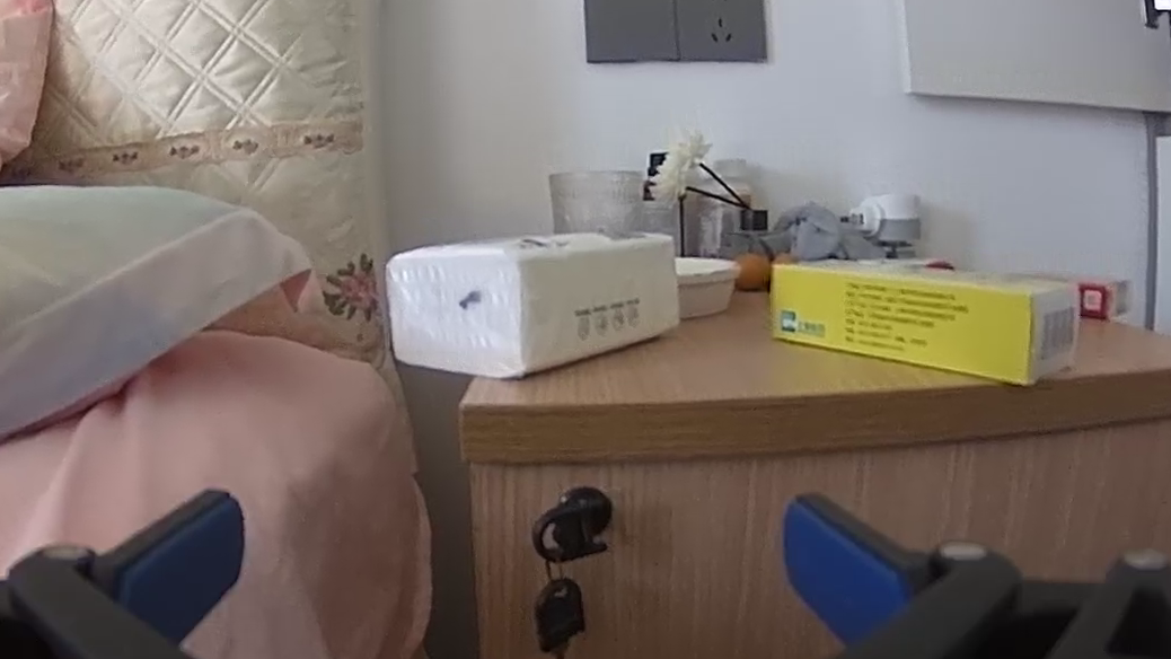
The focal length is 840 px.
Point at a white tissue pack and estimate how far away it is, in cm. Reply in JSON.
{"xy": [500, 310], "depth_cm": 36.7}
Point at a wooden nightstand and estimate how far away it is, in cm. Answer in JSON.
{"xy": [700, 428], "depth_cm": 32.6}
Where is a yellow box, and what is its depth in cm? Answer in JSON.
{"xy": [1013, 331], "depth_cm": 30.9}
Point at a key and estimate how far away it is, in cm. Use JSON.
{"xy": [562, 600], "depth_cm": 32.6}
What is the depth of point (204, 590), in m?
0.12
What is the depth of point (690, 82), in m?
0.74
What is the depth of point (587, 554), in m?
0.33
